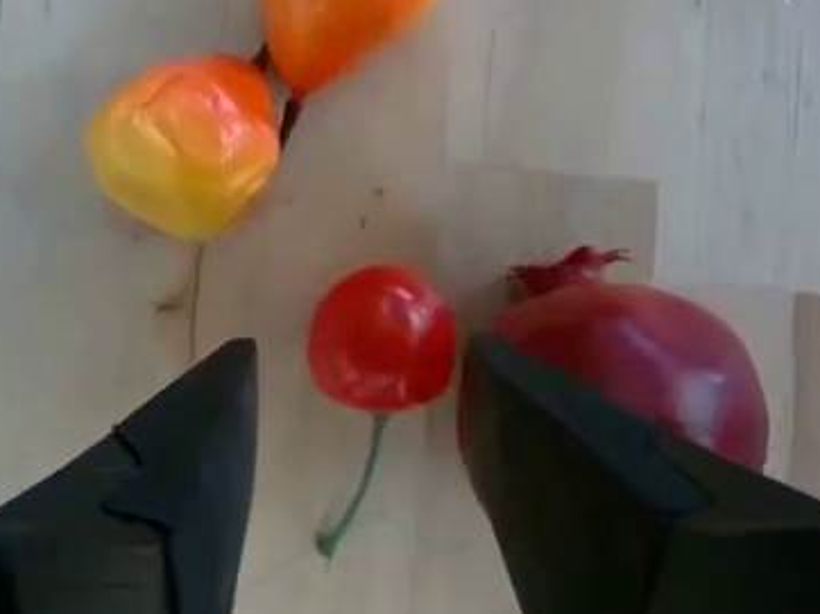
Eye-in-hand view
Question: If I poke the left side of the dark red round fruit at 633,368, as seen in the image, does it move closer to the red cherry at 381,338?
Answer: no

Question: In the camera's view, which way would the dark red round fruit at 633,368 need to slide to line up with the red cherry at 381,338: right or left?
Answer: left

